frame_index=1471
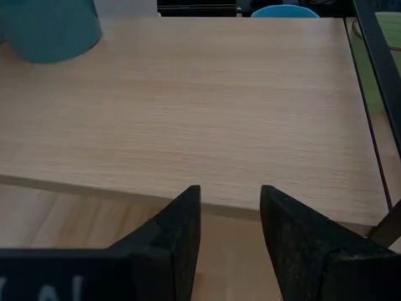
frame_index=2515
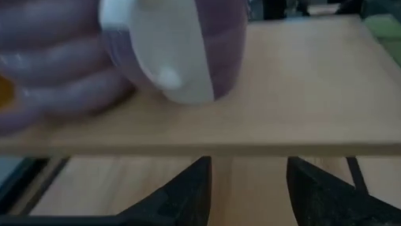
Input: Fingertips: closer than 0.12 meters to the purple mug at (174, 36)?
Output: yes
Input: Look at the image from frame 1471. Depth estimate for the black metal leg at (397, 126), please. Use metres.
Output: 0.105 meters
